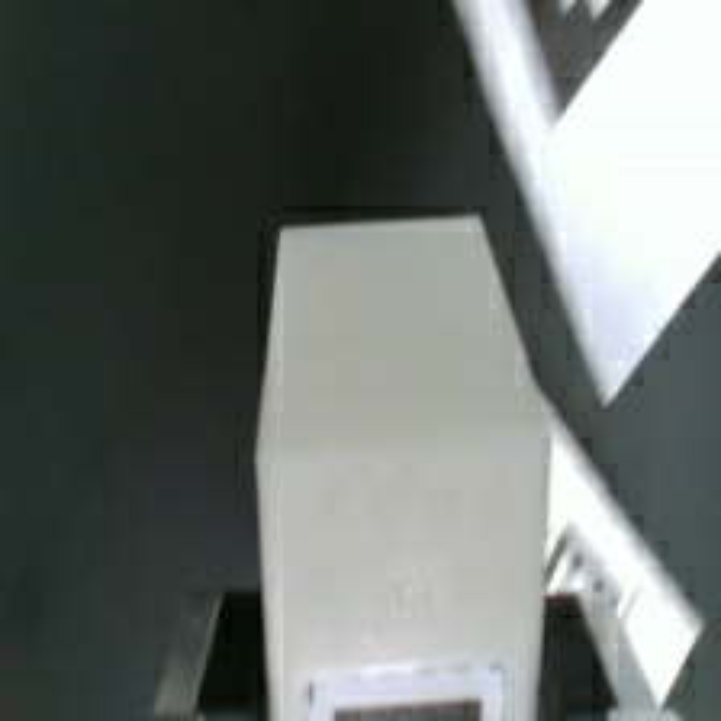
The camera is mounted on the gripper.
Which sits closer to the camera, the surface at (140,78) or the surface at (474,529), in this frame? the surface at (474,529)
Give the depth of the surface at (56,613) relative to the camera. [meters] approximately 0.155 m
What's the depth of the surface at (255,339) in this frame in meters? approximately 0.148 m
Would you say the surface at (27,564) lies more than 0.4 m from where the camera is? no
